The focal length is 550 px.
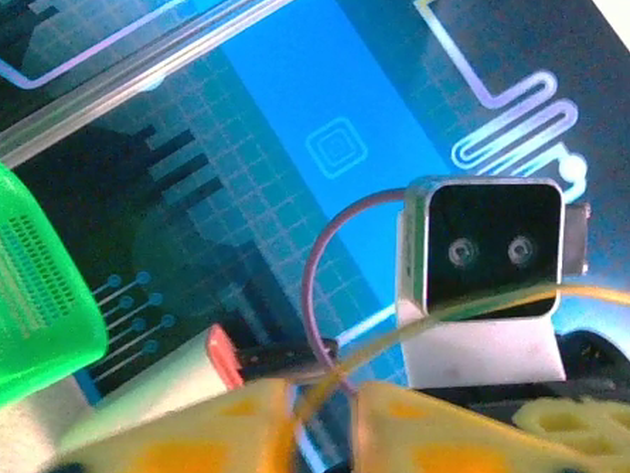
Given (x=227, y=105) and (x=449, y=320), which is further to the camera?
(x=227, y=105)

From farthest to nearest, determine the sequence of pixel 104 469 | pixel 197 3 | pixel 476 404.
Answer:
pixel 197 3, pixel 476 404, pixel 104 469

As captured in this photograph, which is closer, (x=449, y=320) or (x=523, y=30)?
(x=449, y=320)

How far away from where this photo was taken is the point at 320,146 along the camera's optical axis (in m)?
0.823

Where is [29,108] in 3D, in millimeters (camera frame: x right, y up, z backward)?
(-413, 185, -780)

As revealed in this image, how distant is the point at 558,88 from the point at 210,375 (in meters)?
0.644

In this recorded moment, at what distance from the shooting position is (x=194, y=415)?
77mm

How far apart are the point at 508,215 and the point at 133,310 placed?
73.5 cm

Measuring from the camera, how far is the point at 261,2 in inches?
32.09

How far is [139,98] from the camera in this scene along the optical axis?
0.834 meters

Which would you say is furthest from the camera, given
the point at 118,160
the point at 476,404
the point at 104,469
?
the point at 118,160

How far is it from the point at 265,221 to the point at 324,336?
18.8 centimetres

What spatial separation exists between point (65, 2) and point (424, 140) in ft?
1.679

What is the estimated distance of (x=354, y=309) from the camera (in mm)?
805

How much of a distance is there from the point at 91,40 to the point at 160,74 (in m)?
0.125

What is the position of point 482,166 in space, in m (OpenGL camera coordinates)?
(0.248, 0.104, -0.813)

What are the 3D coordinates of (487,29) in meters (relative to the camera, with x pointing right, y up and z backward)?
(0.265, 0.318, -0.826)

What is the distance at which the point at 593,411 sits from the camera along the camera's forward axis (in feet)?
0.446

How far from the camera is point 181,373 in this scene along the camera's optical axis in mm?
617

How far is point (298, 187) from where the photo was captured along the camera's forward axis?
820 millimetres

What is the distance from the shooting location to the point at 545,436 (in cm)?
12.4

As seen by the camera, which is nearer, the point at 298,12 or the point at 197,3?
the point at 197,3

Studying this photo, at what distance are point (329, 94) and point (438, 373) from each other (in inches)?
27.89
